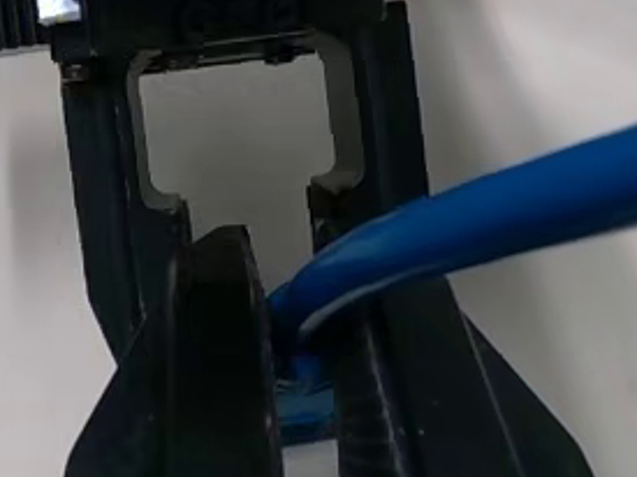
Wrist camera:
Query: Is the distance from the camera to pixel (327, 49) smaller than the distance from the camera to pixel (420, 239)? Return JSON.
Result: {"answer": false}
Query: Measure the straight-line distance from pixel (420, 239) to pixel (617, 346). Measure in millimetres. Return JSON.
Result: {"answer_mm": 113}
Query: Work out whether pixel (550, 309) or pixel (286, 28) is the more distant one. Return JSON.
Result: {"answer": "pixel (550, 309)"}
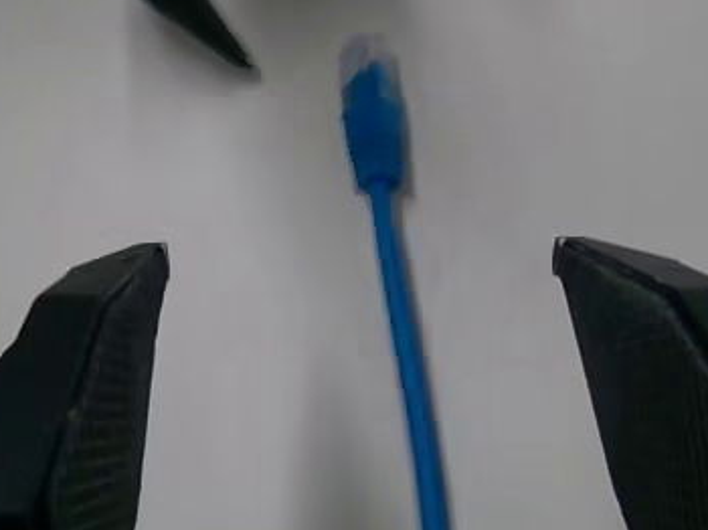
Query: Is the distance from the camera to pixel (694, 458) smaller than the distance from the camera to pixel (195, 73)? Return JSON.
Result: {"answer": true}
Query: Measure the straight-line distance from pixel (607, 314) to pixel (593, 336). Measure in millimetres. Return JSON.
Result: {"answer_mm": 6}
